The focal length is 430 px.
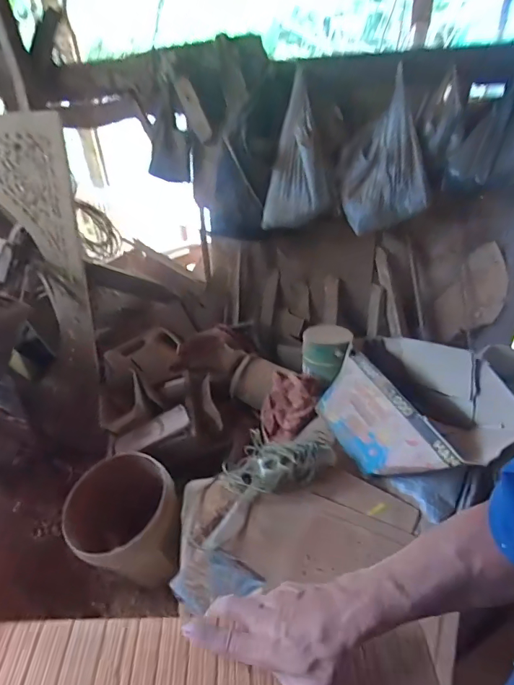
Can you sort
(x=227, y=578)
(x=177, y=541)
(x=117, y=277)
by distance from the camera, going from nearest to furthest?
(x=227, y=578) → (x=177, y=541) → (x=117, y=277)

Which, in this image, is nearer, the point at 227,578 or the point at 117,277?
the point at 227,578

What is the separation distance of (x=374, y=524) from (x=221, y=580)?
39.7 cm

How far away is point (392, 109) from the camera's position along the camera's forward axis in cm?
119.4

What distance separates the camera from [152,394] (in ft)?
5.114

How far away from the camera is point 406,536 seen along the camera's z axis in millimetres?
1045

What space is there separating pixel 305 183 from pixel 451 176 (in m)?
0.436

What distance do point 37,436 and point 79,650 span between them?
1452mm

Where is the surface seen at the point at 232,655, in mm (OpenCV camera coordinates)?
(-23, 290, 395)

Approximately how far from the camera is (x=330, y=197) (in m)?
1.396

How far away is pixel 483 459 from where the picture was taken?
120.0cm

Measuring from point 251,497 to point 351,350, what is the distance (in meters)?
0.531

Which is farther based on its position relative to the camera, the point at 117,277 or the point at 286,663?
the point at 117,277

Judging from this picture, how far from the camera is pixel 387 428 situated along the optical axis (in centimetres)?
118.7

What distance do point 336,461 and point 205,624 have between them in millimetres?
789

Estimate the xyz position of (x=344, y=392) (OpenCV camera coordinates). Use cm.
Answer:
(27.3, 15.6, 132.9)

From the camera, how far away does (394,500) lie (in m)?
1.123

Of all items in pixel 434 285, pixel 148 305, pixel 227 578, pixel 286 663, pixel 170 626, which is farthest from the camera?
pixel 148 305

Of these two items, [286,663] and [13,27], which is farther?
[13,27]

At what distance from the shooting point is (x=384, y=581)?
0.396 metres

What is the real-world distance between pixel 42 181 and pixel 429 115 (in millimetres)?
1233

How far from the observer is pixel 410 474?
114.6 cm

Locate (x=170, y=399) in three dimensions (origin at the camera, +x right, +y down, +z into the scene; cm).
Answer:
(-31.7, 20.7, 155.7)
